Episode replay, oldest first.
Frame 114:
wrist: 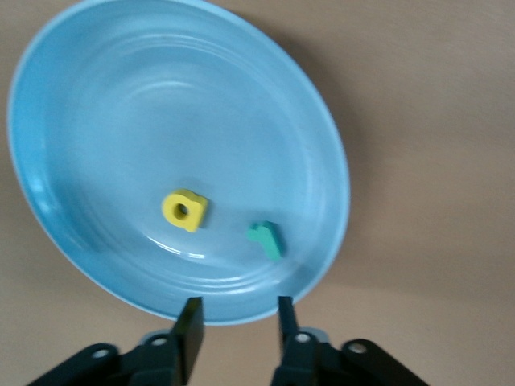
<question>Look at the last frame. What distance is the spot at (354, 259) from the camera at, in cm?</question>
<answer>19.9cm.</answer>
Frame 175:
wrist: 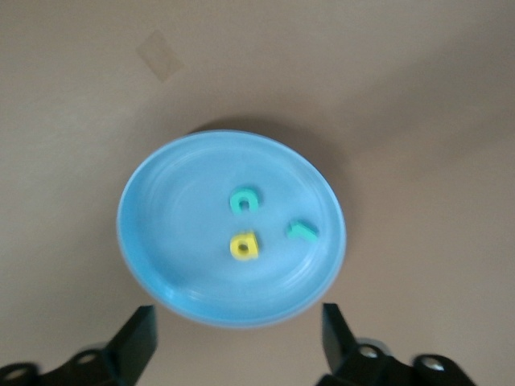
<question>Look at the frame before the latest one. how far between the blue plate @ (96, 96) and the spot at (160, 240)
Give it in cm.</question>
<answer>10.0cm.</answer>
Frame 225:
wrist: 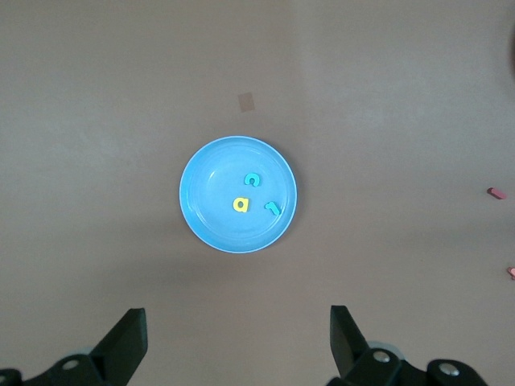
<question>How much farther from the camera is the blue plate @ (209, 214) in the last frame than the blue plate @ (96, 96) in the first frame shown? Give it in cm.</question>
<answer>37.0cm.</answer>
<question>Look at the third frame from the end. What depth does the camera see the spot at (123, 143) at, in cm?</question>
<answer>19.0cm.</answer>
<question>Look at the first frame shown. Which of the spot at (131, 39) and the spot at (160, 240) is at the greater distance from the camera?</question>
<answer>The spot at (160, 240).</answer>
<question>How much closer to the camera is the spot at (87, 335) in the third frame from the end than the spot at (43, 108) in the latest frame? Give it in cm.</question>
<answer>24.8cm.</answer>
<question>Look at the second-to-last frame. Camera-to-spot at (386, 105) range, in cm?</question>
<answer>24.2cm.</answer>
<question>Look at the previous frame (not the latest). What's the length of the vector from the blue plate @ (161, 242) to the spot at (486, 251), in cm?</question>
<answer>30.9cm.</answer>
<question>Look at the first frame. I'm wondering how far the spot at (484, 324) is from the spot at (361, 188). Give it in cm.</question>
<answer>12.8cm.</answer>
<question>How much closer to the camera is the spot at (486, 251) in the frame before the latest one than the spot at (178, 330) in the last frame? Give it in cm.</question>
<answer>29.1cm.</answer>
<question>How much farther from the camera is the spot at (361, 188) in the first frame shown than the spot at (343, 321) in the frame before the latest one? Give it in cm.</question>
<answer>4.6cm.</answer>
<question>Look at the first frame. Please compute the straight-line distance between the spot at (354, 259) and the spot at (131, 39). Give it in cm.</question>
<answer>17.9cm.</answer>
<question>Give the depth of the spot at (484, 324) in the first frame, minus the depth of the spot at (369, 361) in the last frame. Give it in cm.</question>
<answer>9.9cm.</answer>
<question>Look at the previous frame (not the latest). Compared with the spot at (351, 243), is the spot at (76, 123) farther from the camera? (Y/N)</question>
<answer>N.</answer>
